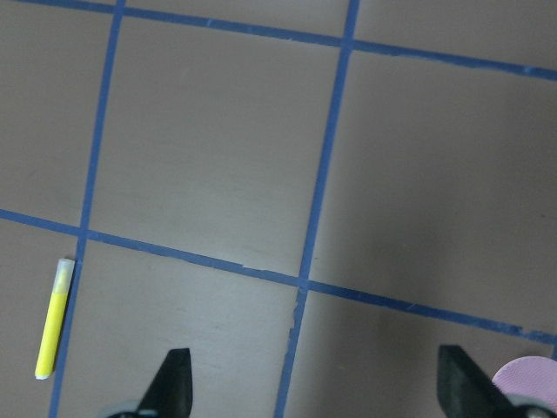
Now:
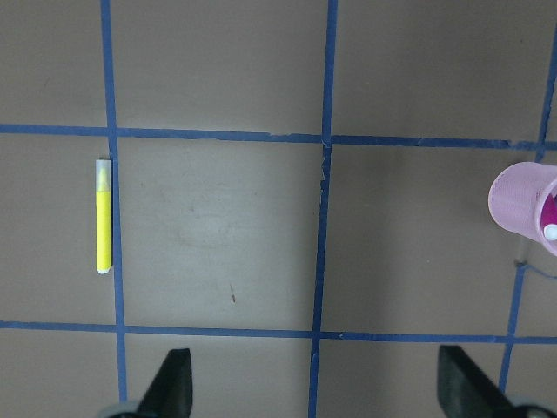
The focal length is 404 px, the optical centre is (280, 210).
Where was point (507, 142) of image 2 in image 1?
[518, 328]
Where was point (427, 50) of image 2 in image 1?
[431, 208]
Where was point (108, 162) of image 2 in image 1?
[71, 263]
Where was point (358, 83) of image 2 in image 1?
[347, 229]
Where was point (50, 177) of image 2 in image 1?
[14, 266]
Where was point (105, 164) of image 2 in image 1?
[68, 264]
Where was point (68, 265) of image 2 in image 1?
[11, 360]
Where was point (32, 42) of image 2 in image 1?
[28, 133]
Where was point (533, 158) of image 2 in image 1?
[550, 354]
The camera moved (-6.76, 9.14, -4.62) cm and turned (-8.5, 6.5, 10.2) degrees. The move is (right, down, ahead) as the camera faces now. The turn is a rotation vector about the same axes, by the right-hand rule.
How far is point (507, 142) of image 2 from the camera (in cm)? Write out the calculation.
Match in image 1: (518, 328)
Lens distortion: small
With the camera's turn undone = (518, 328) rotated by (8.5, -6.5, -10.2) degrees = (466, 224)
Disparity in y = 224 - 142 = 82 px
Pixels from centre = 224 - 210 = 14 px
Depth = (focal length * move down - pixels from centre * move ahead) / disparity = (404 * 9.14 - 14 * (-4.62)) / 82 = (3692.56 - (-64.68)) / 82 = 3757.24 / 82 = 45.8 cm
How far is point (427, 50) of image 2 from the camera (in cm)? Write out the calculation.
Match in image 1: (431, 208)
Lens distortion: small
With the camera's turn undone = (431, 208) rotated by (8.5, -6.5, -10.2) degrees = (375, 127)
Disparity in y = 127 - 50 = 77 px
Pixels from centre = 127 - 210 = -83 px
Depth = (focal length * move down - pixels from centre * move ahead) / disparity = (404 * 9.14 - (-83) * (-4.62)) / 77 = (3692.56 - 383.46) / 77 = 3309.1 / 77 = 43.0 cm
